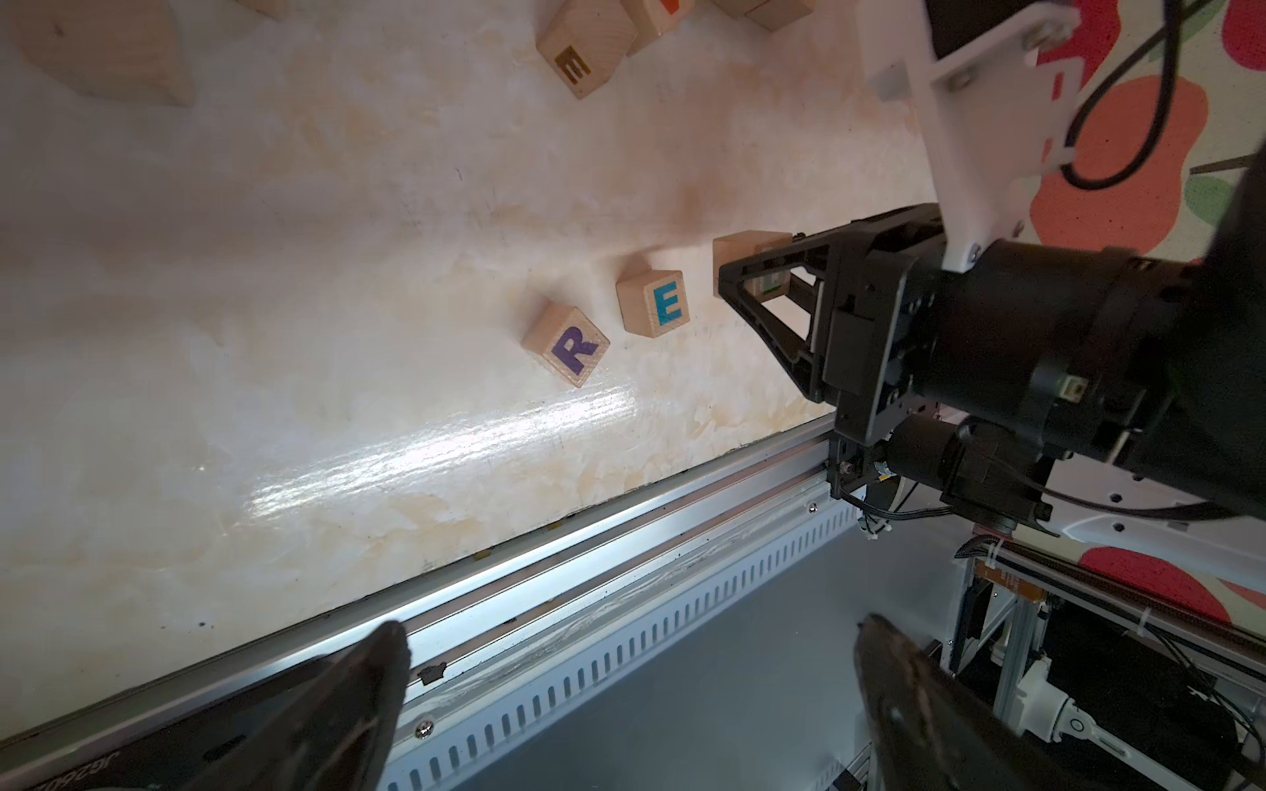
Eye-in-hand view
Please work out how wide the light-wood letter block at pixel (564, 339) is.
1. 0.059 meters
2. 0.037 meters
2
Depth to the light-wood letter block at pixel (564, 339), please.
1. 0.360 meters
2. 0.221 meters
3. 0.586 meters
2
